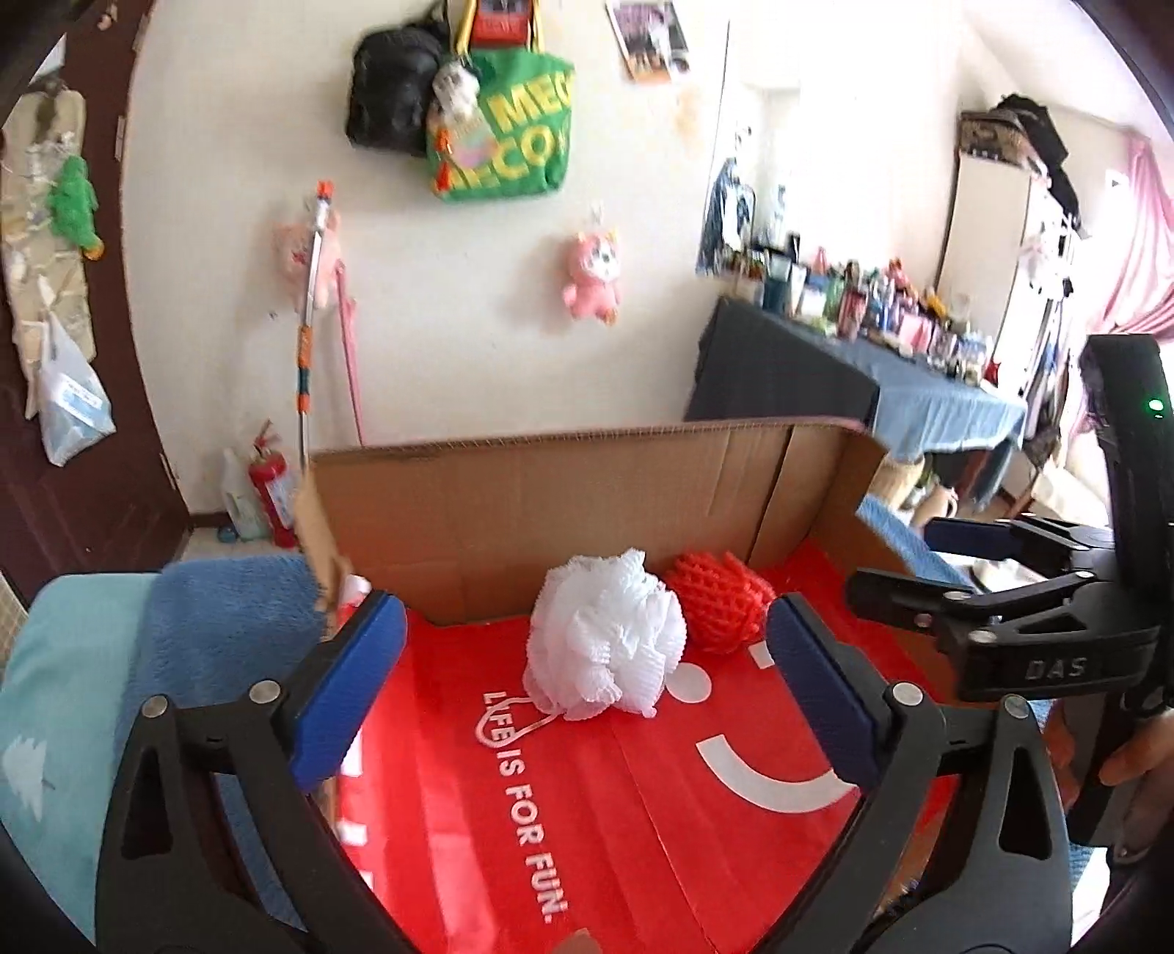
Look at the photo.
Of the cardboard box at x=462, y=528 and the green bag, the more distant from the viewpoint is the green bag.
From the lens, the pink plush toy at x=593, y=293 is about 1.112 metres away.
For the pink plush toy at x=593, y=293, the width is 0.119 metres.
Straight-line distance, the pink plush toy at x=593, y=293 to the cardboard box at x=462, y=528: 1.004 metres.
